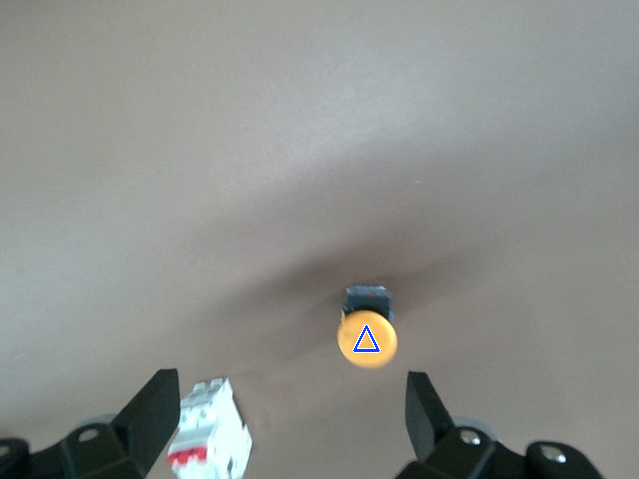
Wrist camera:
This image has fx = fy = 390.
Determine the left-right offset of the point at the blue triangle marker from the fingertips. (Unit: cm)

4.2 centimeters right.

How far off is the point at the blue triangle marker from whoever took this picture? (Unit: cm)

25.9 centimeters.

